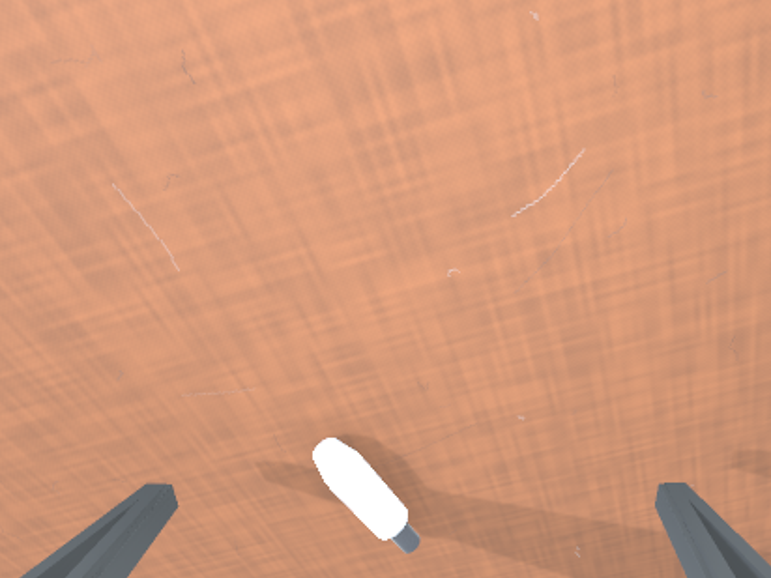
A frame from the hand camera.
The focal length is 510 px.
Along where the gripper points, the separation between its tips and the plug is 0.9 cm.
